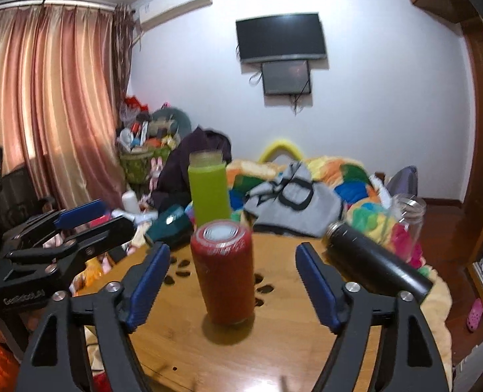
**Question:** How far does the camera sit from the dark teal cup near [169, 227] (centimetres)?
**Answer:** approx. 36.7 centimetres

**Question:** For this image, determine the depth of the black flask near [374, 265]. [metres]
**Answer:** approx. 0.224 metres

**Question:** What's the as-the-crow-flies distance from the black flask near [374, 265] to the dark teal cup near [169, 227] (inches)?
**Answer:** approx. 13.8 inches

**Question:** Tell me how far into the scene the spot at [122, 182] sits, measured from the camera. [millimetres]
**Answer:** approx. 1791 millimetres

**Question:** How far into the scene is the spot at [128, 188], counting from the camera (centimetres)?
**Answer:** approx. 186.4 centimetres

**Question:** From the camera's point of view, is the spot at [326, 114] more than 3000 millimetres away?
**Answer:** no

